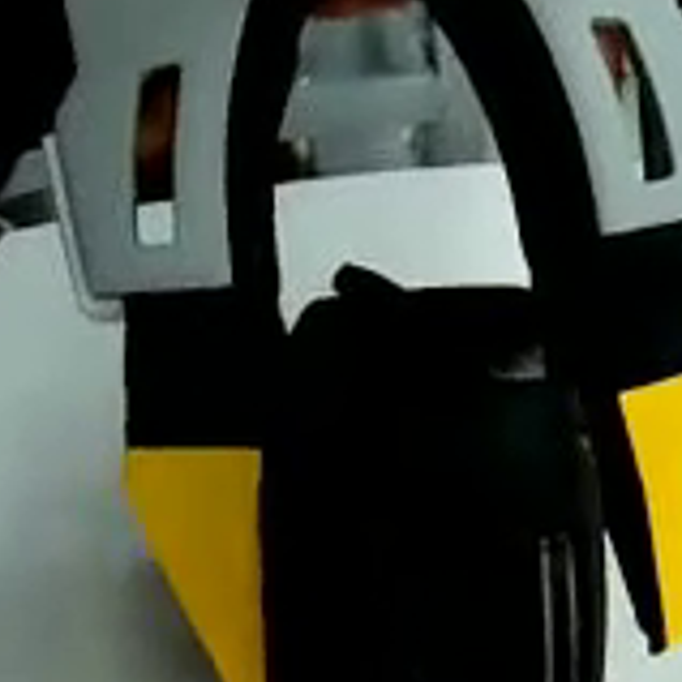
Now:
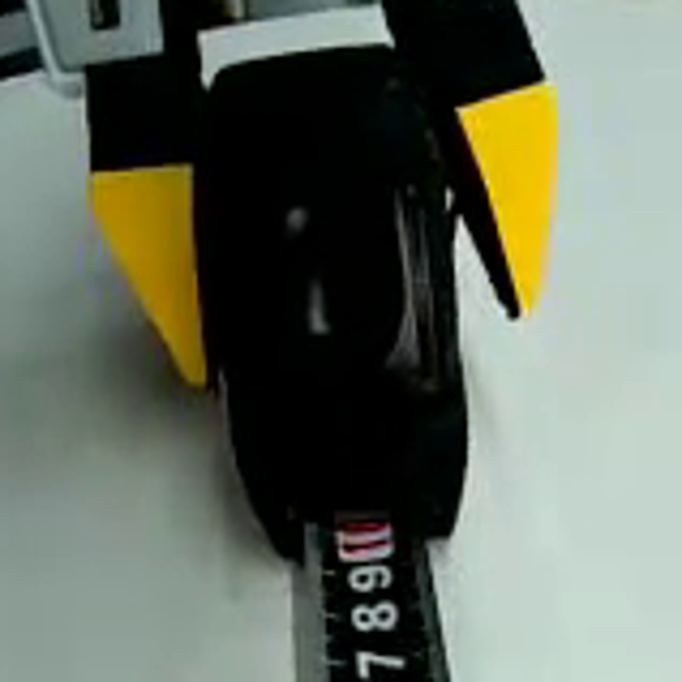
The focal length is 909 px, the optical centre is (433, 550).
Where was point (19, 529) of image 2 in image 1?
out of view
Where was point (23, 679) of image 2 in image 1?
out of view
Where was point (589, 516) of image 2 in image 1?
out of view
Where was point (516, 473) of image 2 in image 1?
out of view
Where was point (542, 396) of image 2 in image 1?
out of view
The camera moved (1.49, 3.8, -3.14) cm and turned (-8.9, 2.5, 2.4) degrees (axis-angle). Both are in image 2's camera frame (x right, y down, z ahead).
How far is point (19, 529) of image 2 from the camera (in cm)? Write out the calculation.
Match in image 1: out of view, so can't triangulate
Depth by eye ≈ 20.5 cm
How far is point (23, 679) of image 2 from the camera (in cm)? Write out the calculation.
Match in image 1: out of view, so can't triangulate
Depth by eye ≈ 17.8 cm
